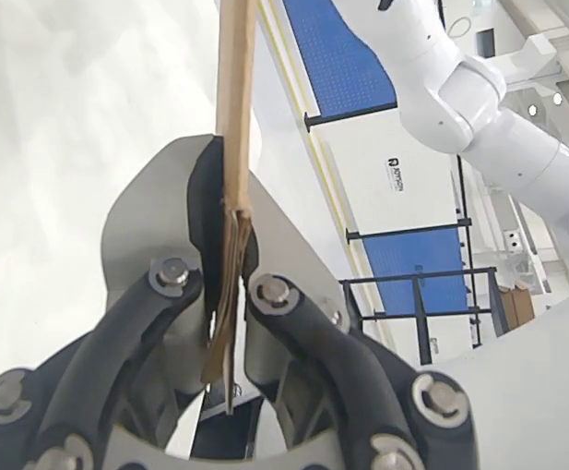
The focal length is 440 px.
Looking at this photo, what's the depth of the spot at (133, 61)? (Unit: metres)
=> around 0.428 metres
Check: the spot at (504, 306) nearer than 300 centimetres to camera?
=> yes
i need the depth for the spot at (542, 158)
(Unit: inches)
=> around 22.1 inches
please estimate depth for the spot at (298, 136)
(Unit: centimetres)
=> around 338.8 centimetres
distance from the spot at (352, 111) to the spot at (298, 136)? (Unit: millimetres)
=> around 486 millimetres
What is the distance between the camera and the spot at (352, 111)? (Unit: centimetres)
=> around 346.8 centimetres
